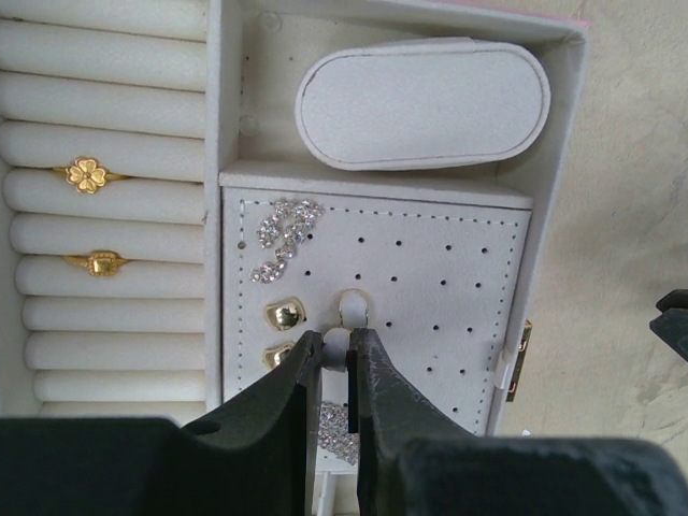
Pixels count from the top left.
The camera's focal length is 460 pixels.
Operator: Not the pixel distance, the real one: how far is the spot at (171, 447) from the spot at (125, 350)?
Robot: It comes to 13.8 centimeters.
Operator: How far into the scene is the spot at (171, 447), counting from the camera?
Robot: It's about 3.7 centimeters away.
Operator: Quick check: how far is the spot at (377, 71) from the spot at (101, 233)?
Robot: approx 9.7 centimeters
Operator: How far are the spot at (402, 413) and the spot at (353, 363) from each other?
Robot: I get 4.9 centimeters.
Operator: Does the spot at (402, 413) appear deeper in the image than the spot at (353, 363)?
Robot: No
